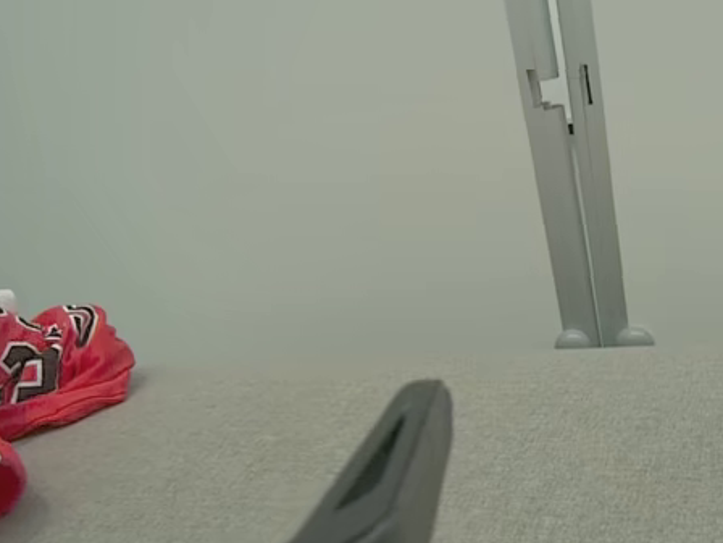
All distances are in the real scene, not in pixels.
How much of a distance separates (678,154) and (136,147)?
588 millimetres

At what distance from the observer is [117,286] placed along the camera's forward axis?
3.489ft

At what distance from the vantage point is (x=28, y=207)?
1.076 meters

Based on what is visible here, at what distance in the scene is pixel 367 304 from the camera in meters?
0.909

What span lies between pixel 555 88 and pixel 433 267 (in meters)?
0.233

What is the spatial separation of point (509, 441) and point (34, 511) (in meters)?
0.251

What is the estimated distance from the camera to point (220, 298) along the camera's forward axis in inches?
39.35

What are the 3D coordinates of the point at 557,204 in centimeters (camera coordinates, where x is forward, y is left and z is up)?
(76.6, -18.9, 6.7)

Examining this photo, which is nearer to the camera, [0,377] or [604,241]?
[0,377]

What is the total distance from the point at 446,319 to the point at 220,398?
0.373 metres

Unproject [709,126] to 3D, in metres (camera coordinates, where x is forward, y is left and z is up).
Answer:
(0.670, -0.305, 0.132)

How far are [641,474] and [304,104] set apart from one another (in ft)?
1.987

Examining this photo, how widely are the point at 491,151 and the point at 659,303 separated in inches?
8.79

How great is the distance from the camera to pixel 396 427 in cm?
10.2

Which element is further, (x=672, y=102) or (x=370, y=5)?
(x=370, y=5)

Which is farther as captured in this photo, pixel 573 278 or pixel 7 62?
pixel 7 62

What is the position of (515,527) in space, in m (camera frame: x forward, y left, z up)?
(0.323, -0.063, -0.107)

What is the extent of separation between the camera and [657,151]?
701 mm

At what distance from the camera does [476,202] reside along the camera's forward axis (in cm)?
80.3

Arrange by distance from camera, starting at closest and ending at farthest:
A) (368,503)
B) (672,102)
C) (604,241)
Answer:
(368,503), (672,102), (604,241)

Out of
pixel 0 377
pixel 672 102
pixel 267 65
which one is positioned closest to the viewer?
pixel 0 377

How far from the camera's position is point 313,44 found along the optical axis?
0.821 m

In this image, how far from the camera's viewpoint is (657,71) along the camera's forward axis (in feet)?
2.220
